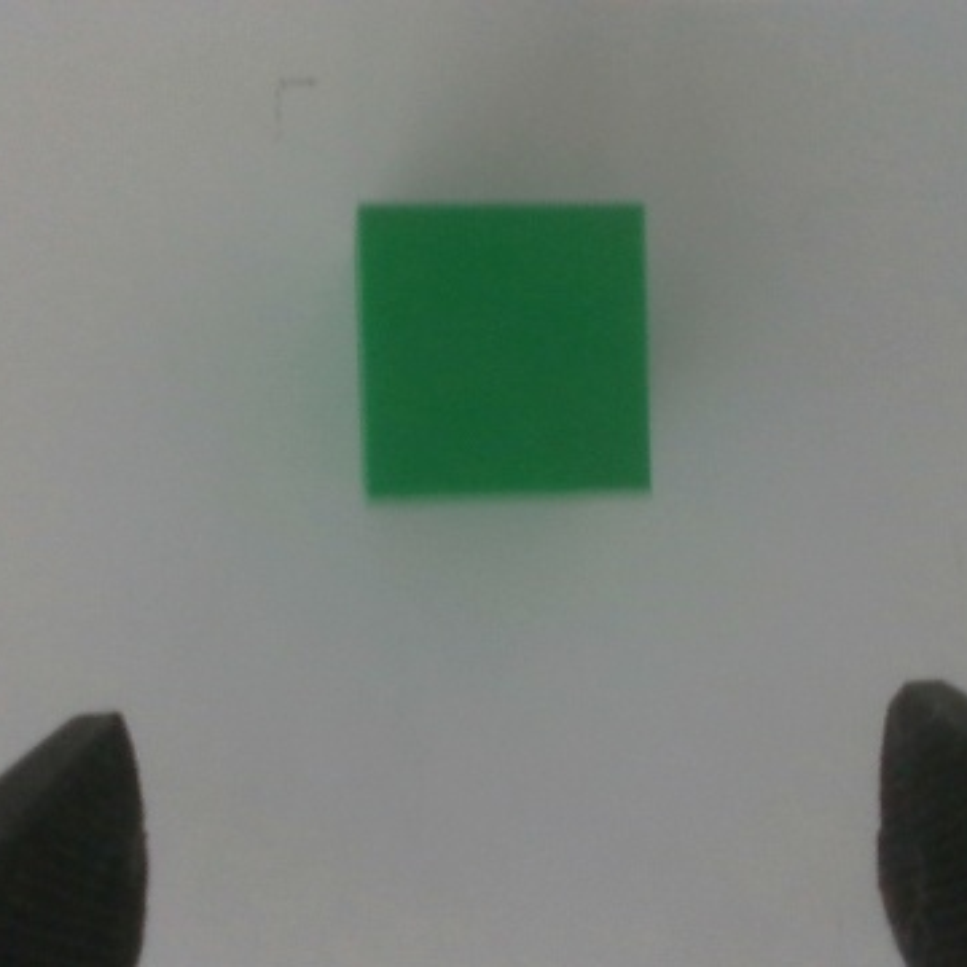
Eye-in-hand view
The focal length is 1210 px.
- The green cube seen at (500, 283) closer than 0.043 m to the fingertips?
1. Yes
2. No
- 2. No
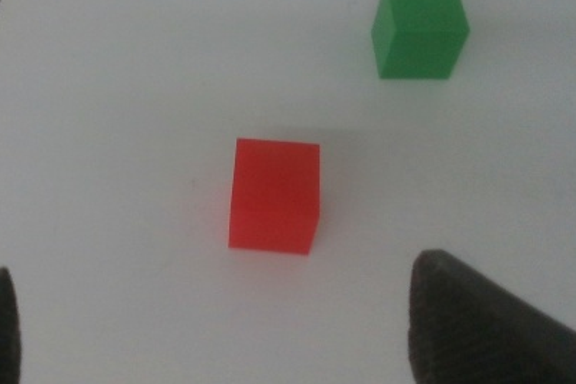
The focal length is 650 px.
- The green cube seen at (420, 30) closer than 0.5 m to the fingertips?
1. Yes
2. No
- 1. Yes
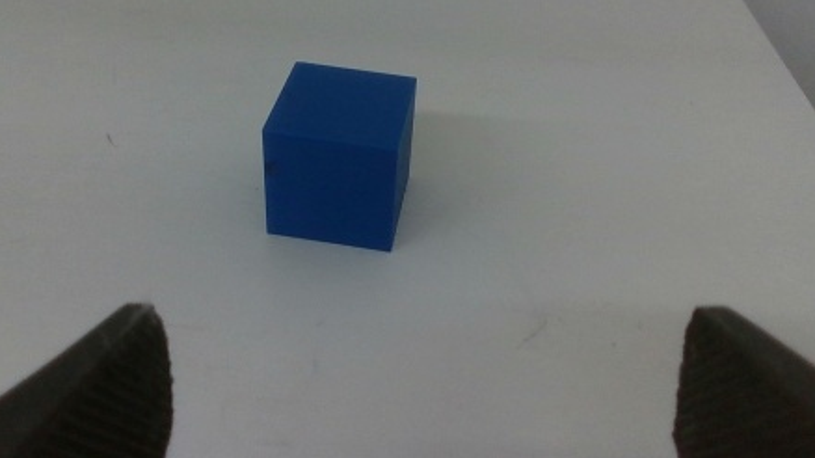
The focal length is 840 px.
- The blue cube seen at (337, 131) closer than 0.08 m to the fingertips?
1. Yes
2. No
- 2. No
